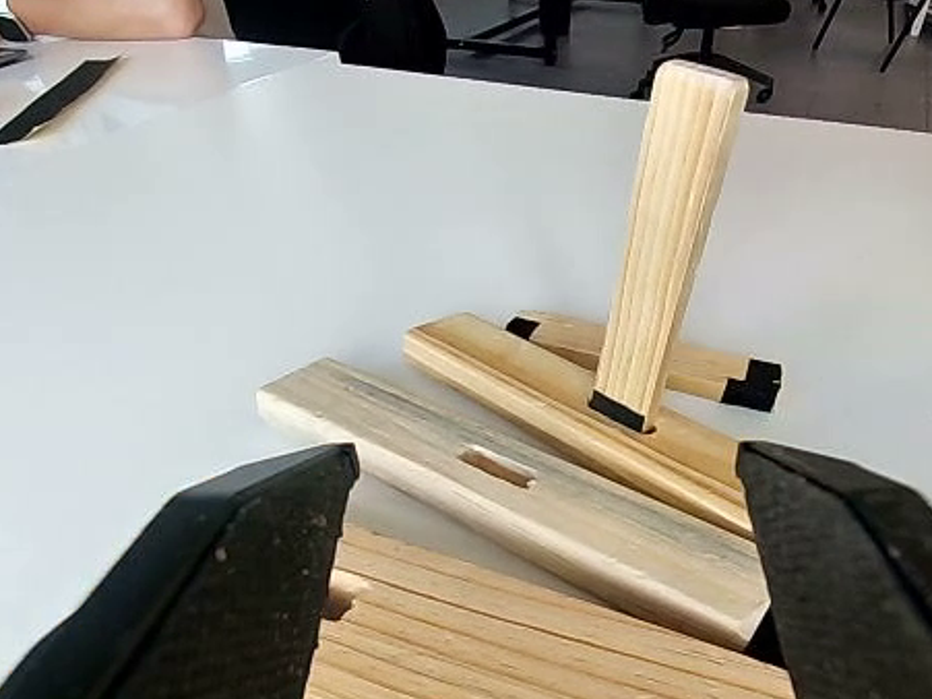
In this image, is the leaning crossbar narrower than 6 cm? Return a boolean.
true
From end to end, how long is the leaning crossbar? Roughly is fine. Tell me briefly.
The maximum extent of the leaning crossbar is roughly 12 cm.
Guess how far the leaning crossbar is from the lens. Roughly is fine. Tell me briefly.
The leaning crossbar sits 20 cm from the camera.
